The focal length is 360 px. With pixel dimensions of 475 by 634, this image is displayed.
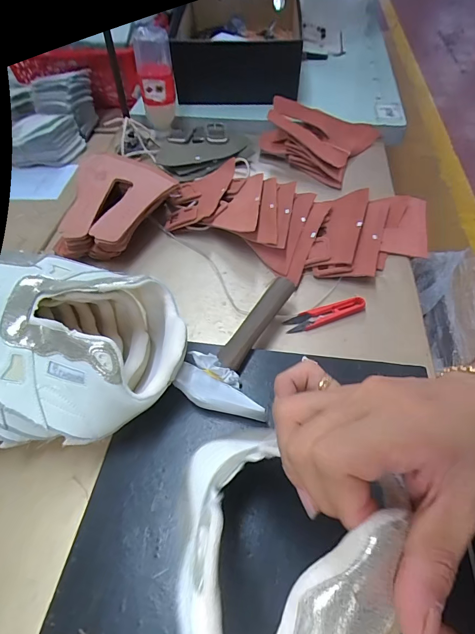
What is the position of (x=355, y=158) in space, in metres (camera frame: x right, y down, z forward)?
(0.204, -0.275, 0.628)

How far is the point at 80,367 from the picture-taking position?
0.28 metres

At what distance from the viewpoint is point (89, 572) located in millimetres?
279

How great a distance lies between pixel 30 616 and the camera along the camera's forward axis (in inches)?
11.06

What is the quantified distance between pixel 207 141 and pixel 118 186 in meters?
0.20

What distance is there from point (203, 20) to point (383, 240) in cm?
77.2

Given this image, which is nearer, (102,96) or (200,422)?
(200,422)

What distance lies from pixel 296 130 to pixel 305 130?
1.8 centimetres

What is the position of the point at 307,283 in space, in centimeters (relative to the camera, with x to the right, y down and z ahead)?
(9.2, -4.4, 47.6)

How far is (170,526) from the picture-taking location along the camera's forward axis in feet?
0.97

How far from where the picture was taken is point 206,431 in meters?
0.34

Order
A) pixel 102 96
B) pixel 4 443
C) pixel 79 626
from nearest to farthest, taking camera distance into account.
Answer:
pixel 79 626
pixel 4 443
pixel 102 96

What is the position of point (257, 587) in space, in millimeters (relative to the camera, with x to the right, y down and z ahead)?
(15, 200, 267)

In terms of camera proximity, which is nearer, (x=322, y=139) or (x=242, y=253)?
(x=242, y=253)

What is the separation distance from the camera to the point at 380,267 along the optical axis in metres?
0.48

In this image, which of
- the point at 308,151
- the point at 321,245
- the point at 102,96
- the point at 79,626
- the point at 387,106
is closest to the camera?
the point at 79,626

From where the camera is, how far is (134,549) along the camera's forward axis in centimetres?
28.6

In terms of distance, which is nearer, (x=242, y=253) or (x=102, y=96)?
(x=242, y=253)

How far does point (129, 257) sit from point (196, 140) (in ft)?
0.89

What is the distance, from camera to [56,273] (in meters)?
0.34

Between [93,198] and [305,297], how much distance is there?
32.5 centimetres

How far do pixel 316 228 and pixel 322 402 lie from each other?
0.38 m

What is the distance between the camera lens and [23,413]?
29.2 cm
